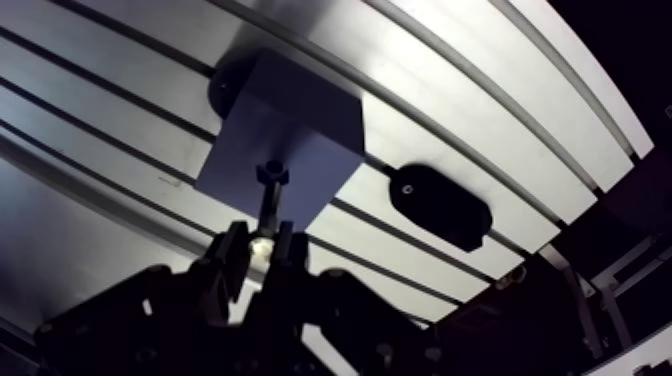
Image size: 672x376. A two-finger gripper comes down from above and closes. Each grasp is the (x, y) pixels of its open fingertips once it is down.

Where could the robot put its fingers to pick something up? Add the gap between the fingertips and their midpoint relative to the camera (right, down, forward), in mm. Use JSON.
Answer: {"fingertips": [[428, 237], [479, 176]], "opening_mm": 74, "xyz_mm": [99, 9, 304]}

